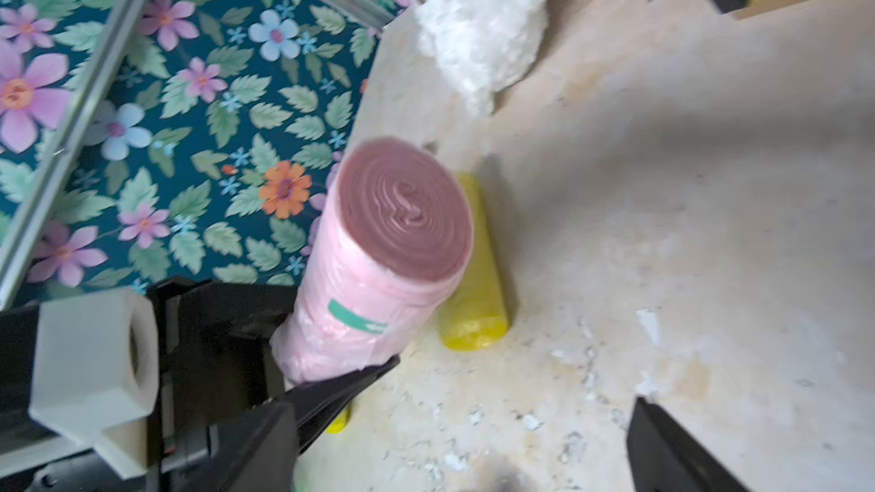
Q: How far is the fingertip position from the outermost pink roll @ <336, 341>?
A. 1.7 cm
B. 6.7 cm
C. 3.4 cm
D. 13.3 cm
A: B
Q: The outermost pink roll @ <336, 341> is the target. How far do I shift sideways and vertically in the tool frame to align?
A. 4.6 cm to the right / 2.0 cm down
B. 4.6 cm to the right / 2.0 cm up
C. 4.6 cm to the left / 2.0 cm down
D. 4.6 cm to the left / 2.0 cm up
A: C
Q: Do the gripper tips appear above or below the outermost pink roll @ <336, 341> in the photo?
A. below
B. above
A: A
